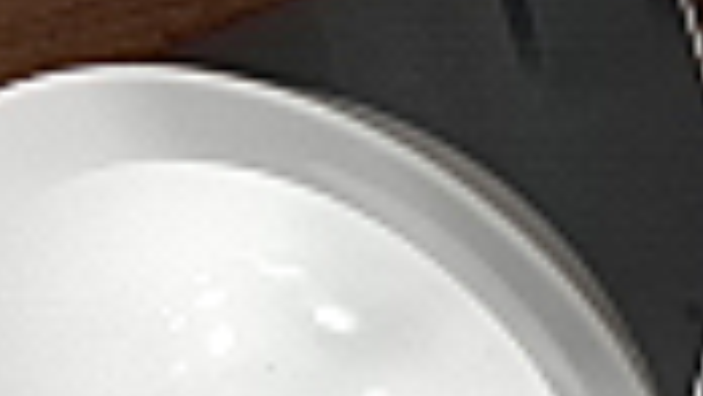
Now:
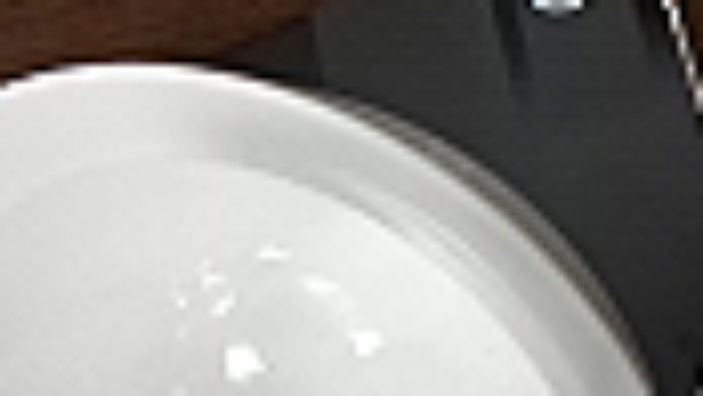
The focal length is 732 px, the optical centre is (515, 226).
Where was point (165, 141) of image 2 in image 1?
moved
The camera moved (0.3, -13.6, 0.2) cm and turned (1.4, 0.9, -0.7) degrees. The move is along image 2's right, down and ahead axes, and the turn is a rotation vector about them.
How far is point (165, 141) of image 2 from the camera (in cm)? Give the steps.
Same point in image 1: it moved, so can't triangulate
Depth by eye ≈ 14.8 cm
